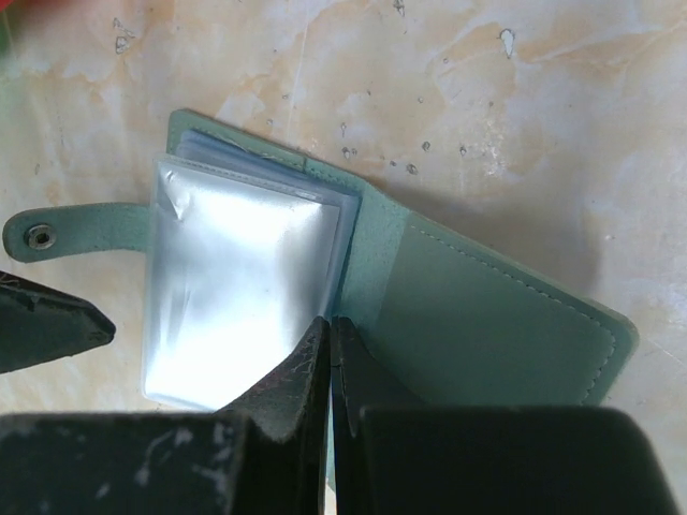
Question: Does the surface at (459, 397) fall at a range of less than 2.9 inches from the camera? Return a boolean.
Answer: false

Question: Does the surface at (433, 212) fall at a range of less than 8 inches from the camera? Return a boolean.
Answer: true

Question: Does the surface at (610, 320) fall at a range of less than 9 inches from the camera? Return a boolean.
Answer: true

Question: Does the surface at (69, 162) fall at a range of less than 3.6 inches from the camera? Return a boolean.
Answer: false

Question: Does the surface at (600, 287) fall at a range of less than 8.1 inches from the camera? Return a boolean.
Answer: true

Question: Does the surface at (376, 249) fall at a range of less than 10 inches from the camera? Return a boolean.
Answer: true

